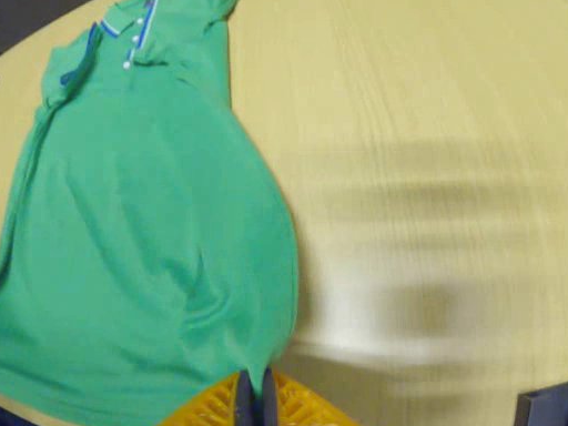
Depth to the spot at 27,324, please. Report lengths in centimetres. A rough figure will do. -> roughly 24cm
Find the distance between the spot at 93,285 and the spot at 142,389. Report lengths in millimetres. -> roughly 100mm
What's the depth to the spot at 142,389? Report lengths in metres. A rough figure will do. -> roughly 0.20m
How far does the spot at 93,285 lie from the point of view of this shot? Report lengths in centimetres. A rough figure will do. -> roughly 24cm
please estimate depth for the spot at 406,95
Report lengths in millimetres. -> roughly 237mm
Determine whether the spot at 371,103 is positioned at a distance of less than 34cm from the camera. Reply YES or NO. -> YES
